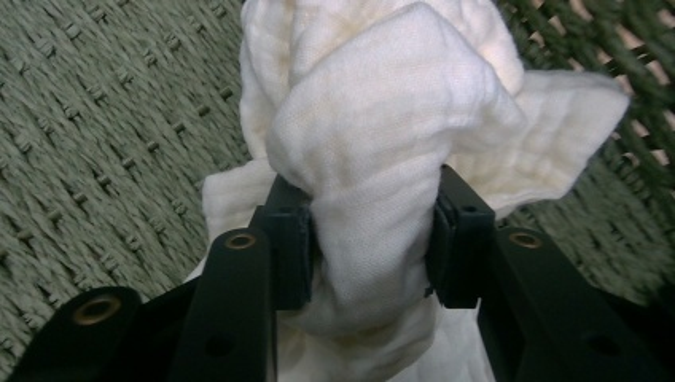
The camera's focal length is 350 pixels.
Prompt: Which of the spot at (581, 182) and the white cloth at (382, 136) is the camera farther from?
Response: spot at (581, 182)

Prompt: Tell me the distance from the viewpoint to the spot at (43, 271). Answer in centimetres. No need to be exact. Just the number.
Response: 12

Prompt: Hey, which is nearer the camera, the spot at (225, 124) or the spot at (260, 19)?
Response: spot at (260, 19)

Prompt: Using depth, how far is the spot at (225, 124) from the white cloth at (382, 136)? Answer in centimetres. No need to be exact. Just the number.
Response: 7

